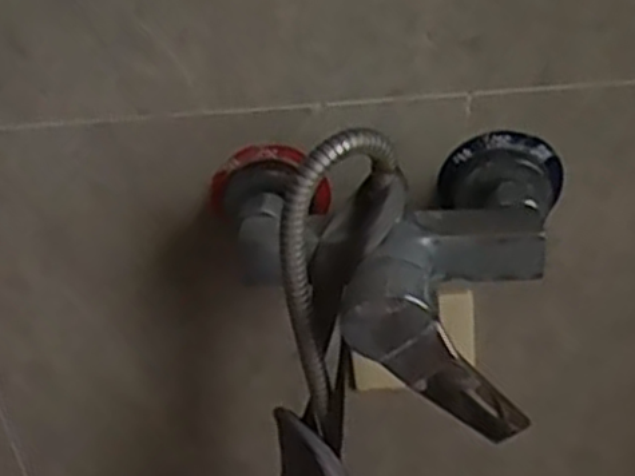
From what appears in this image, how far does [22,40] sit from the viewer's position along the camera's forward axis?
0.532 meters

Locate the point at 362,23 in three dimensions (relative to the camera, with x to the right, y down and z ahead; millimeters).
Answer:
(26, -123, 517)

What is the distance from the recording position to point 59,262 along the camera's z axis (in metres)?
0.629

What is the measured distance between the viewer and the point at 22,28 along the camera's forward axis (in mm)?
530

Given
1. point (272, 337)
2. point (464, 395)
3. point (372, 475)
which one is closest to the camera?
point (464, 395)

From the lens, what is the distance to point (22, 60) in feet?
1.786

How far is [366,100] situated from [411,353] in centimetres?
15.7

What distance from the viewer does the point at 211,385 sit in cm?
66.9

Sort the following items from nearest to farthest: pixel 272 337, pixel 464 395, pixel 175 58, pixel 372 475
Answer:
pixel 464 395 → pixel 175 58 → pixel 272 337 → pixel 372 475

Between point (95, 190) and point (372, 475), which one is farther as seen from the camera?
point (372, 475)

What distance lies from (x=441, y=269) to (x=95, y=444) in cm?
34.7

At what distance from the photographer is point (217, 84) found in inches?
21.62

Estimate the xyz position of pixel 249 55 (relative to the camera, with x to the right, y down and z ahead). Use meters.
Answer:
(-0.041, -0.109, 0.537)

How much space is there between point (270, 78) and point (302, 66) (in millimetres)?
22

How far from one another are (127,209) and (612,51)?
1.043 ft

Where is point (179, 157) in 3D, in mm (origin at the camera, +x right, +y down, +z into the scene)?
(-89, -52, 578)

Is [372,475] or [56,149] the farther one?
[372,475]

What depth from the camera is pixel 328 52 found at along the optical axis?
0.529 metres

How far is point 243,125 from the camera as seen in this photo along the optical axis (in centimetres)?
55.9

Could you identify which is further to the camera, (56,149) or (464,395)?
(56,149)

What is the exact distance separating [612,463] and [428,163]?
0.317 m

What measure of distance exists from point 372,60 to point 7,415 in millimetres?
409

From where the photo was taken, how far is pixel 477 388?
49.3 cm
